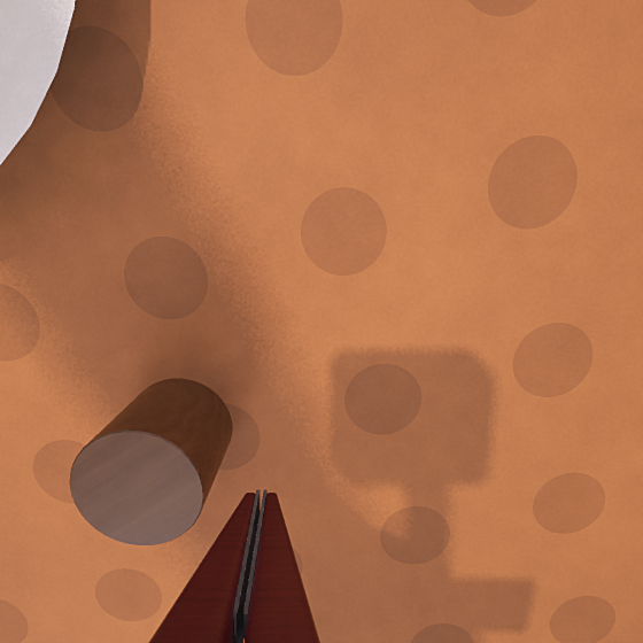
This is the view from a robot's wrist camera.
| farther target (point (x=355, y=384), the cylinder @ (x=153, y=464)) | Point (x=355, y=384). |
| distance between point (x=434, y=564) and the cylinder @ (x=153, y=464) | 4 inches. |
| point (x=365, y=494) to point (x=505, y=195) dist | 4 inches. |
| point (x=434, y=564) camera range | 6 inches. |
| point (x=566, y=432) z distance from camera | 5 inches. |
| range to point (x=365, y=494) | 5 inches. |
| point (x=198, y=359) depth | 5 inches. |
